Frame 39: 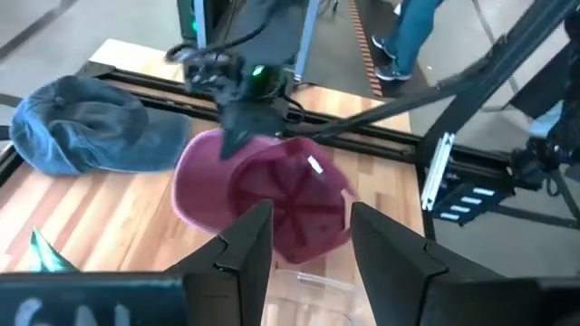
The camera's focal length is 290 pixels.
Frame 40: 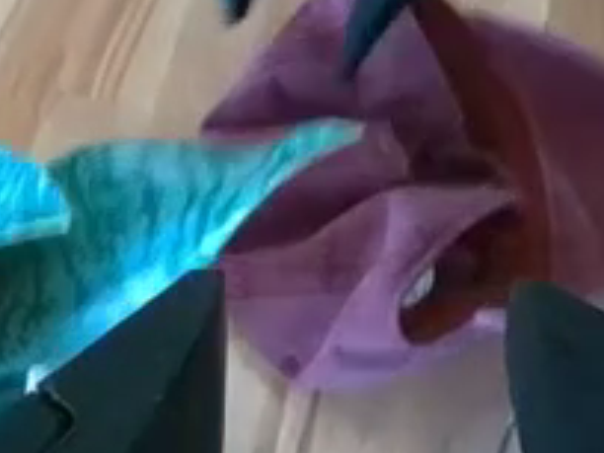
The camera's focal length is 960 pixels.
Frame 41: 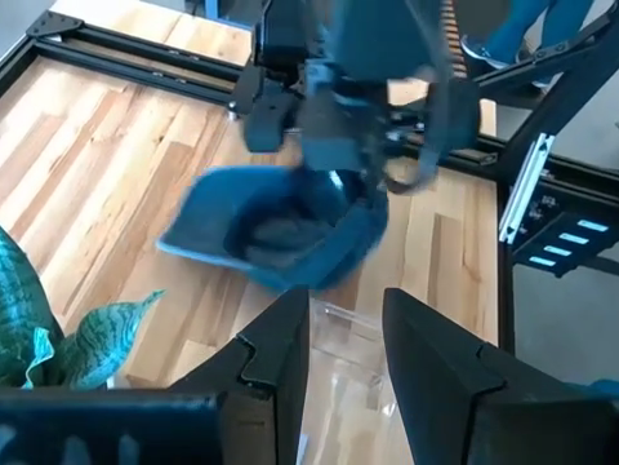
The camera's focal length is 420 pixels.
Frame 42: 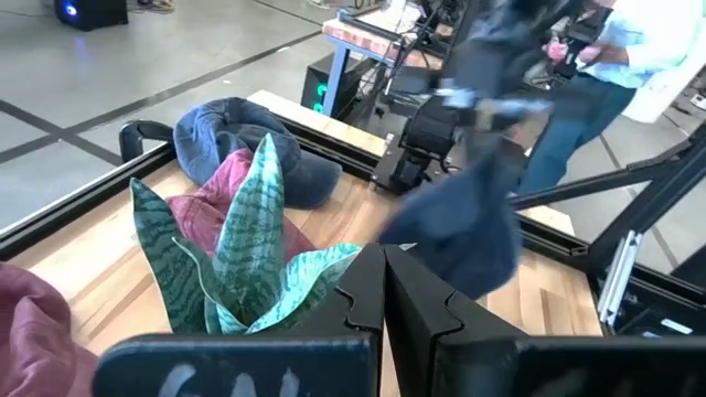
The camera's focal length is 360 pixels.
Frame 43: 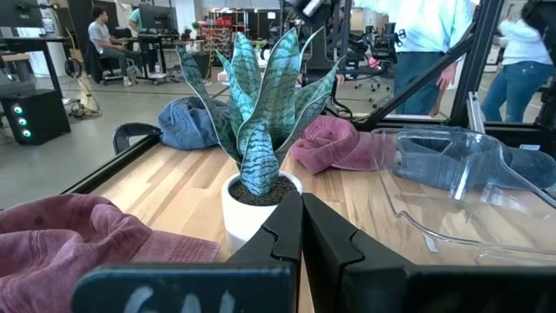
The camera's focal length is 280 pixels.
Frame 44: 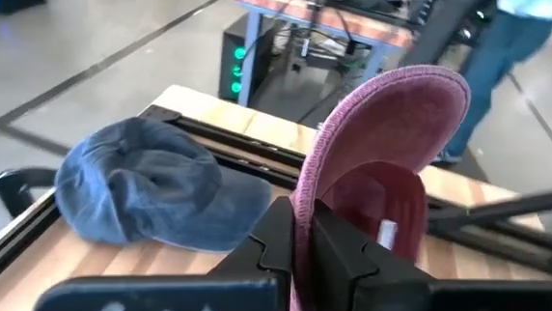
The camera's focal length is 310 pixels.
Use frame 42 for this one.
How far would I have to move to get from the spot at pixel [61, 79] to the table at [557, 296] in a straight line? 117.0 in
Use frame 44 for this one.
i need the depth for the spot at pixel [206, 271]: 15.1 in
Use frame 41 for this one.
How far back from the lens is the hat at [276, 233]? 19.6 in
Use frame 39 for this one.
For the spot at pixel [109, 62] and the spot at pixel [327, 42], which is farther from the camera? The spot at pixel [327, 42]
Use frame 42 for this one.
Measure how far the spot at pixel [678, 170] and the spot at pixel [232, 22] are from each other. 177.7 in
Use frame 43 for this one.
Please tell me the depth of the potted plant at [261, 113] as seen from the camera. 9.8 in
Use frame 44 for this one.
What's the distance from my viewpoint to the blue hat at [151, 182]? 15.1 in
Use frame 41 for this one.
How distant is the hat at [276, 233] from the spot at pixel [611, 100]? 103.8 in
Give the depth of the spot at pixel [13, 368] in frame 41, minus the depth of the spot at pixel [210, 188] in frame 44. -4.6 in
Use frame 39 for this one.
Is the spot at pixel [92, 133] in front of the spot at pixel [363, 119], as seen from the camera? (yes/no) Yes
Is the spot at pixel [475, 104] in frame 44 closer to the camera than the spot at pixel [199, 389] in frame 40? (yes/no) No
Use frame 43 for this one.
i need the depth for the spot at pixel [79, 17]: 165.4 in
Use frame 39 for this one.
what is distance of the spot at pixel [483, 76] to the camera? 18.0 in
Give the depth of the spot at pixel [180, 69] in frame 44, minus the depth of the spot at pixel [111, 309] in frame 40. 91.3 in
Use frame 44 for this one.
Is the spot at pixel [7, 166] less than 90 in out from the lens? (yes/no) Yes
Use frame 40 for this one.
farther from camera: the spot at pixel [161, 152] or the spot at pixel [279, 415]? The spot at pixel [279, 415]
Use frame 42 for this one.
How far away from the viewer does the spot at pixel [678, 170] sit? 20.1 in
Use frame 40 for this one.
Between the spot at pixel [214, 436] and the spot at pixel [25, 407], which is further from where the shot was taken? The spot at pixel [214, 436]
